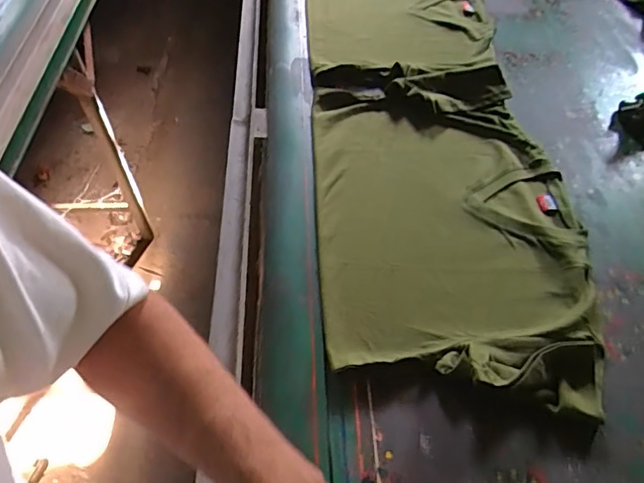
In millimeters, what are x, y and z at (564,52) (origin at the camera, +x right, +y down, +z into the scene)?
(532, -415, 1122)

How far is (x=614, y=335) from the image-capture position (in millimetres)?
656

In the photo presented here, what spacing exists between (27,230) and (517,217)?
66.9cm

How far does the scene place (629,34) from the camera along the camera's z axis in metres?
1.207

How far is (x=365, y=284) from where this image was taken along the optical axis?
67.6 cm

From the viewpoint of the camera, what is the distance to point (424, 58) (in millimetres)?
1044

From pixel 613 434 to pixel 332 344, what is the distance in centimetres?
33.4

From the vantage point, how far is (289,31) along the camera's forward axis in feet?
3.509

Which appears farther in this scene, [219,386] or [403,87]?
[403,87]

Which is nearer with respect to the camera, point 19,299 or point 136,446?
point 19,299

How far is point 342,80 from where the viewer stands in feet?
3.071

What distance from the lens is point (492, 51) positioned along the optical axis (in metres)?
1.070

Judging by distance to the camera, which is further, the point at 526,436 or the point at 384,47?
the point at 384,47

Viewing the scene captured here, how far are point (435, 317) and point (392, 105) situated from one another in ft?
1.388

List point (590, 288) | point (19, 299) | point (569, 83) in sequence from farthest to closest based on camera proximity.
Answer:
point (569, 83)
point (590, 288)
point (19, 299)

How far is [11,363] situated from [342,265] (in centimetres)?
43.6

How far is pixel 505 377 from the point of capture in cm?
57.5

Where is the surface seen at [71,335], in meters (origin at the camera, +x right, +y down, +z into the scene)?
(-0.172, 0.064, 0.350)

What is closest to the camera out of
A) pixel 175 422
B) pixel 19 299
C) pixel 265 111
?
pixel 19 299

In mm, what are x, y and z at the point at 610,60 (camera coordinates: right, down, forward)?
(627, -394, 1110)

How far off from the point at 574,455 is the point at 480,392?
0.113 metres

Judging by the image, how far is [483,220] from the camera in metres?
0.763

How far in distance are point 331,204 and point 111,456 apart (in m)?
1.051
